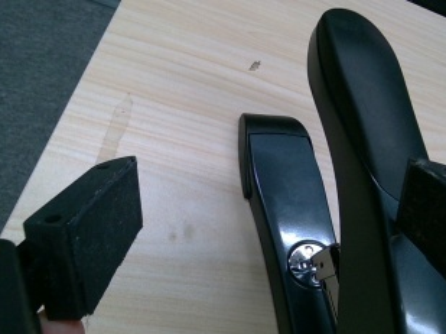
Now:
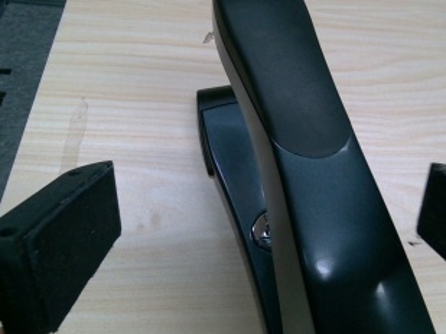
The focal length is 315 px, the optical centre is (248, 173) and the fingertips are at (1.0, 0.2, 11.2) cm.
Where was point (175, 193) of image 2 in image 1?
[210, 209]
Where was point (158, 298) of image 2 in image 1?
[182, 315]
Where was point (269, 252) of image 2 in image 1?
[305, 286]
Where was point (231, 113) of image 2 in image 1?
[276, 143]
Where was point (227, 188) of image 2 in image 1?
[267, 214]
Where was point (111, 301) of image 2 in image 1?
[134, 311]
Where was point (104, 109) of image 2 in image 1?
[149, 109]
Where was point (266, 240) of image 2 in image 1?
[298, 274]
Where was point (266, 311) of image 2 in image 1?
out of view
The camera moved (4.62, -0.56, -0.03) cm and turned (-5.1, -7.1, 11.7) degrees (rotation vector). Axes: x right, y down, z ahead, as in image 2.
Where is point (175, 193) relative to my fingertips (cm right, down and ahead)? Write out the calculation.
Same point in image 1: (210, 209)
Lens distortion: small
Corrected for the turn = (210, 209) rotated by (5.1, 7.1, -11.7) degrees = (254, 184)
Shift in x = 254 - 175 = 79 px
Pixels from centre = 254 - 248 = 6 px
Depth = (focal length * move right - pixels from centre * move ahead) / shift = (315 * 4.62 - 6 * (-0.03)) / 79 = (1455.3 - (-0.18)) / 79 = 1455.48 / 79 = 18.4 cm
Right of the camera = (x - centre x) * depth / focal length = (175 - 248) * 18.4 / 315 = -4.3 cm
Down from the camera = (y - centre y) * depth / focal length = (193 - 173) * 18.4 / 315 = 1.2 cm
From the fingertips = (right, down, depth) - fingertips = (-4.3, 1.2, 18.4) - (1.0, 0.2, 11.2) = (-5.3, 1.0, 7.2) cm
Would the fingertips close on that exact spot? no
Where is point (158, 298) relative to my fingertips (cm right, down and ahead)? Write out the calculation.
Same point in image 1: (182, 315)
Lens distortion: small
Corrected for the turn = (182, 315) rotated by (5.1, 7.1, -11.7) degrees = (249, 287)
Shift in x = 249 - 158 = 91 px
Pixels from centre = 249 - 248 = 1 px
Depth = (focal length * move right - pixels from centre * move ahead) / shift = (315 * 4.62 - 1 * (-0.03)) / 91 = (1455.3 - (-0.03)) / 91 = 1455.33 / 91 = 16.0 cm
Right of the camera = (x - centre x) * depth / focal length = (158 - 248) * 16.0 / 315 = -4.6 cm
Down from the camera = (y - centre y) * depth / focal length = (298 - 173) * 16.0 / 315 = 6.3 cm
From the fingertips = (right, down, depth) - fingertips = (-4.6, 6.3, 16.0) - (1.0, 0.2, 11.2) = (-5.6, 6.1, 4.8) cm
Would the fingertips close on that exact spot? no
